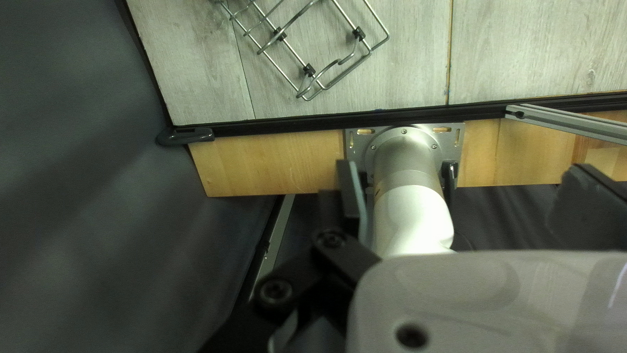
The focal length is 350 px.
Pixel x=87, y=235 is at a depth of 44.2 centimeters.
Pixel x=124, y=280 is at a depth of 48.3 centimeters.
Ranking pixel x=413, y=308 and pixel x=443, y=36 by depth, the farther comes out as pixel x=443, y=36.
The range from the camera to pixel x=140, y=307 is 49.9 centimeters.
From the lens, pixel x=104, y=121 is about 50.2 centimeters away.
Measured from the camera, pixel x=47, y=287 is 38.2 centimeters away.
